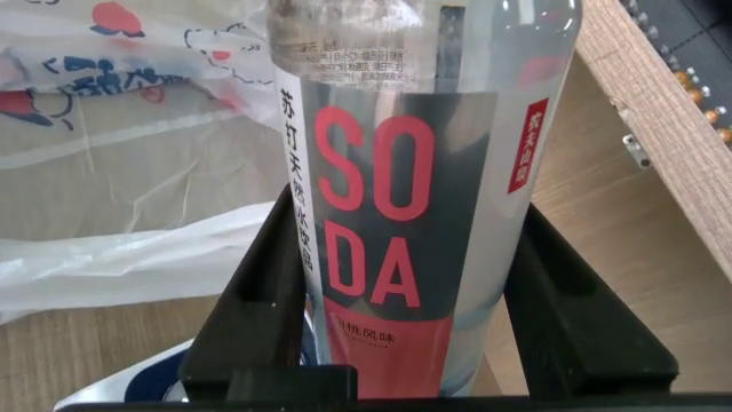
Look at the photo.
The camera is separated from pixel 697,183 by 144 mm.
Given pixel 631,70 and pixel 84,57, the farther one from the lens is pixel 84,57.
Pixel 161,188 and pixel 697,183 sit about 285 mm from each other.
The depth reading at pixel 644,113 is 152 mm.
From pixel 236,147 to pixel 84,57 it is 112 mm.
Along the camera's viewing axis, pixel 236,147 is 303 mm out.
